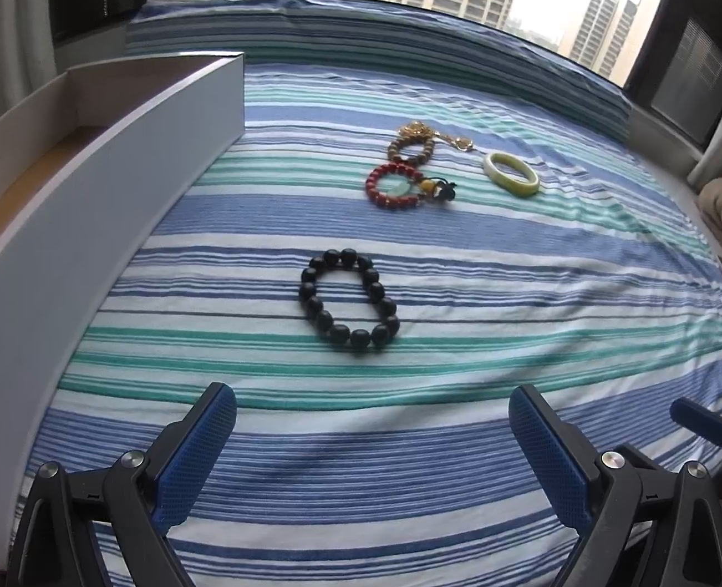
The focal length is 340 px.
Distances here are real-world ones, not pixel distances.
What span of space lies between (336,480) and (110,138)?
24.5 centimetres

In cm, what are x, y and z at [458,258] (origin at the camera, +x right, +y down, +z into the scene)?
(8.0, -2.9, 27.5)

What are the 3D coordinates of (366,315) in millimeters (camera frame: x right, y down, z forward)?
(4, 15, 228)

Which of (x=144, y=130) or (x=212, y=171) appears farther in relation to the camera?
(x=212, y=171)

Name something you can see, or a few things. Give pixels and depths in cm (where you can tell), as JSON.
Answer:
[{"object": "striped bed", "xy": [428, 522], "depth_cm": 15.3}, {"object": "pale green bangle", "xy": [511, 175]}, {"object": "red bead bracelet", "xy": [393, 185]}, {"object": "brown bead bracelet", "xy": [410, 147]}]

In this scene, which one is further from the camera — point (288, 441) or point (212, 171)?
point (212, 171)

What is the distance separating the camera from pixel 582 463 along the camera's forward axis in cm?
6.5

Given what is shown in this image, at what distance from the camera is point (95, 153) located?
0.149 meters

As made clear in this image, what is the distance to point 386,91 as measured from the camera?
479 millimetres

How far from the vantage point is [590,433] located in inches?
7.55

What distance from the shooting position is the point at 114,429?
0.495 ft

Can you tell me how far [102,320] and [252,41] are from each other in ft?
1.875

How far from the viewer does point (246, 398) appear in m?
0.181

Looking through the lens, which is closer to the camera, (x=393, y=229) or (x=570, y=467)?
(x=570, y=467)

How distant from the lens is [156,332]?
0.194 metres

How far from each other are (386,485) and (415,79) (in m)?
0.636

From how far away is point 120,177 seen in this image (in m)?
0.182

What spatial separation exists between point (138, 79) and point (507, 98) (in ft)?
2.166
